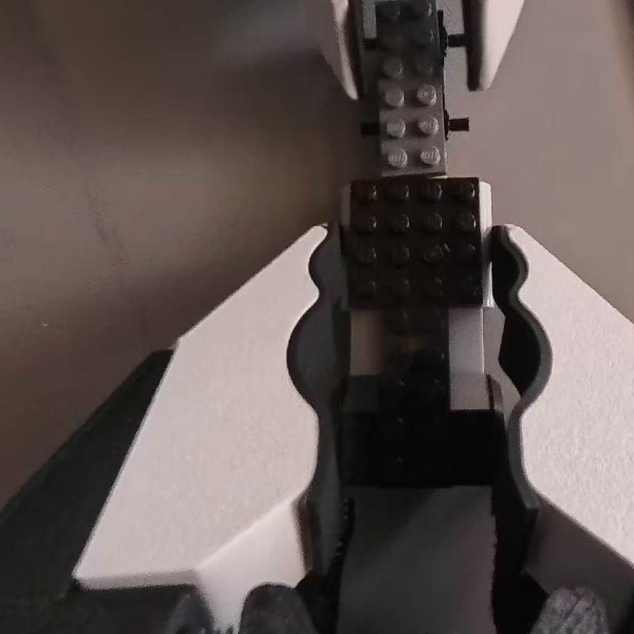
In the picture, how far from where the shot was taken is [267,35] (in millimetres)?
172

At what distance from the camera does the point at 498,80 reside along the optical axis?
0.153 meters

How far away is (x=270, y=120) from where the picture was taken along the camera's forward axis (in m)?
0.169

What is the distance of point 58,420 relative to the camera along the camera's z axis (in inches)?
6.73

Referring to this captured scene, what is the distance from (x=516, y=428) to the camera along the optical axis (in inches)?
3.06

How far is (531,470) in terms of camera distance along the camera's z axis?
2.84 inches
